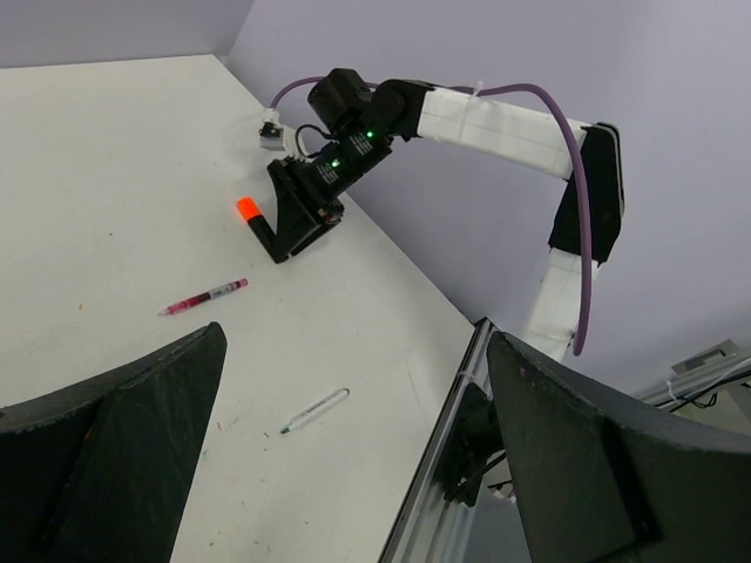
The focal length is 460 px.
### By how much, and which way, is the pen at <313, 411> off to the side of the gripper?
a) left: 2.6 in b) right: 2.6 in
a

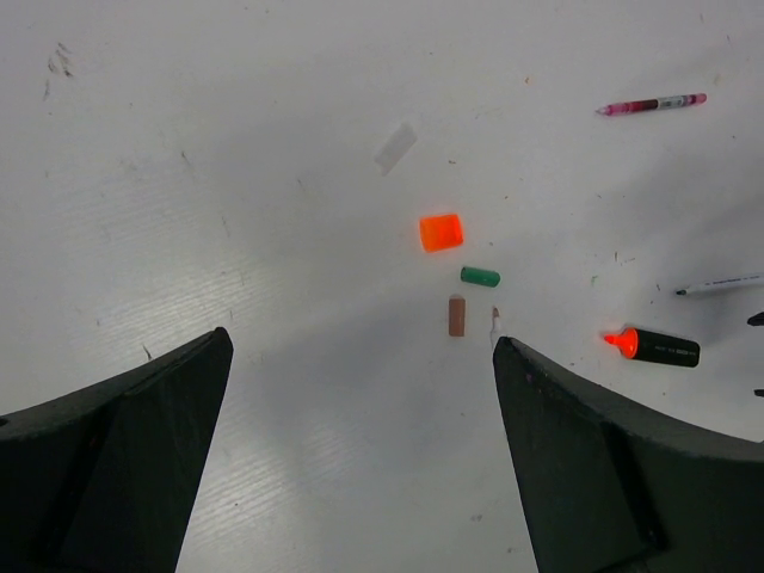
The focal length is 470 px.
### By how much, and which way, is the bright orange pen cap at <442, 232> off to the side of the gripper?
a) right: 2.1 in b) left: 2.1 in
a

